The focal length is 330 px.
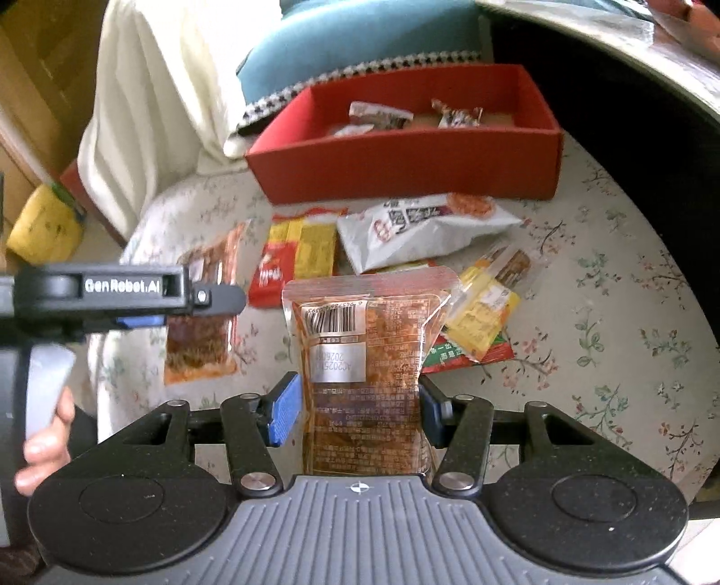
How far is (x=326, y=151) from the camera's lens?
0.890ft

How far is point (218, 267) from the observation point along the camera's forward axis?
0.707 feet

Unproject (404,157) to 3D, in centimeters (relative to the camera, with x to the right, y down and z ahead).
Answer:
(3.9, -12.2, 26.0)

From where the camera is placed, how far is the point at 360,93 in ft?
1.240

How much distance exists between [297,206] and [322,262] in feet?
0.334

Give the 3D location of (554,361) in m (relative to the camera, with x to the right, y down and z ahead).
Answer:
(0.130, 0.037, 0.194)

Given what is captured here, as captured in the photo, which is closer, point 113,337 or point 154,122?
point 113,337

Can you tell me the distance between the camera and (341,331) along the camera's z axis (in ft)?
0.441

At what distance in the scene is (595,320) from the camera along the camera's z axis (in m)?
0.197

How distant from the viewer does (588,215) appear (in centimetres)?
23.9

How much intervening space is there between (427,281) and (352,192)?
197 mm

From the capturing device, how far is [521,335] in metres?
0.209

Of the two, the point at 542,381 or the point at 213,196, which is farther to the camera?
the point at 213,196

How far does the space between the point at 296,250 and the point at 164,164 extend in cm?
36.8

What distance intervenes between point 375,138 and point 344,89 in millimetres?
197

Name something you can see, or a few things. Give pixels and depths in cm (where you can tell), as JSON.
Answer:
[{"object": "red box", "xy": [404, 166], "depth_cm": 26.7}, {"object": "yellow-red packet", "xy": [296, 257], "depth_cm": 27.4}, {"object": "white packet", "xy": [423, 226], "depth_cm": 24.0}, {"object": "yellow clear pack", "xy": [486, 315]}]

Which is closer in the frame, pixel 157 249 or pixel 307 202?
pixel 307 202

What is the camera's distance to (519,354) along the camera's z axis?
0.204 metres
